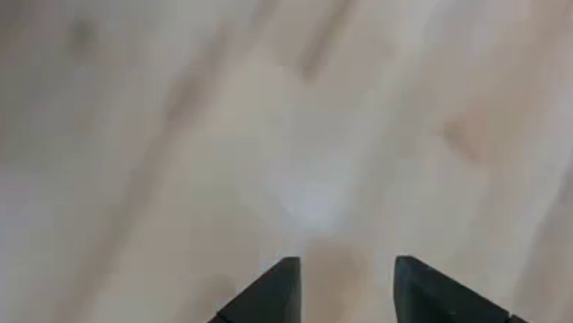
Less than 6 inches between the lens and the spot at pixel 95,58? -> no
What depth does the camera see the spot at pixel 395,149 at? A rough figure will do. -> 11 inches
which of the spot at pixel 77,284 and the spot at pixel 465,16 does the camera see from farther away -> the spot at pixel 465,16
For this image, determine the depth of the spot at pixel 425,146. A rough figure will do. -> 12 inches
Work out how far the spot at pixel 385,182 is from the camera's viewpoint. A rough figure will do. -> 11 inches
